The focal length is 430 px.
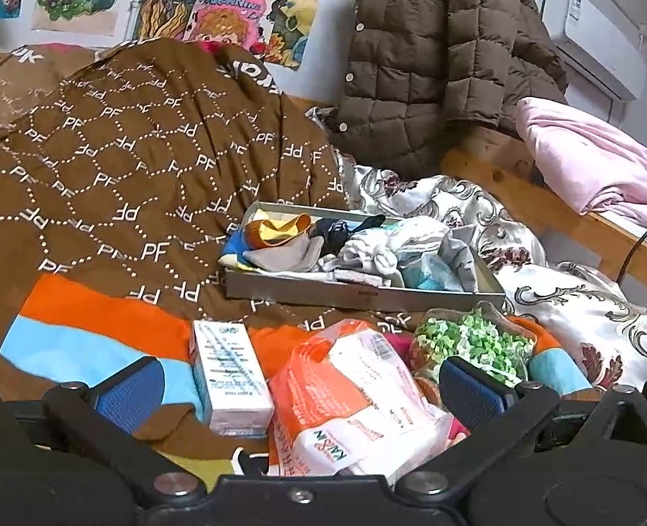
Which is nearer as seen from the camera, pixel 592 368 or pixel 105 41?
pixel 592 368

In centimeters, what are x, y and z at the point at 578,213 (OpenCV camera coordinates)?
(39.8, -7.5, 56.9)

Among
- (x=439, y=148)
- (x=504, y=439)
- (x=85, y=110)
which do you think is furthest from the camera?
(x=439, y=148)

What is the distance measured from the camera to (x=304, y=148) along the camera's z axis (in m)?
0.73

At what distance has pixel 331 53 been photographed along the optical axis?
116.3 cm

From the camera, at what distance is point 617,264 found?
0.51m

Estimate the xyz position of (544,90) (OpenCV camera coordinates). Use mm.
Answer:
(531, -406, 848)

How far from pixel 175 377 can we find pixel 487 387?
274 mm

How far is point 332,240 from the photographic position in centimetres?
56.0

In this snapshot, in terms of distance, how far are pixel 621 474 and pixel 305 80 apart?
50.08 inches

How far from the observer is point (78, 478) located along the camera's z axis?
5.2 cm

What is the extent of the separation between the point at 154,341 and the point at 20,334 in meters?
0.12

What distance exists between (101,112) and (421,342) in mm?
576

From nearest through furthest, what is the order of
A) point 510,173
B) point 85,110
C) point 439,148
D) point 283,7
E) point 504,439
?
point 504,439 → point 85,110 → point 510,173 → point 439,148 → point 283,7

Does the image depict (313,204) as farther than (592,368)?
Yes

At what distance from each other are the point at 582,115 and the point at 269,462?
2.475ft

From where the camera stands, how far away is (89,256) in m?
0.38

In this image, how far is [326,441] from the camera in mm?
261

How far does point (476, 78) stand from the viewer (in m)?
0.73

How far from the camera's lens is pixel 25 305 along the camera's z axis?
0.28 meters

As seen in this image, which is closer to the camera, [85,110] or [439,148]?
[85,110]

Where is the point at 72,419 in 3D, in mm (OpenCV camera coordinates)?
(-50, 32, 70)

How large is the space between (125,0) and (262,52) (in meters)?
0.43
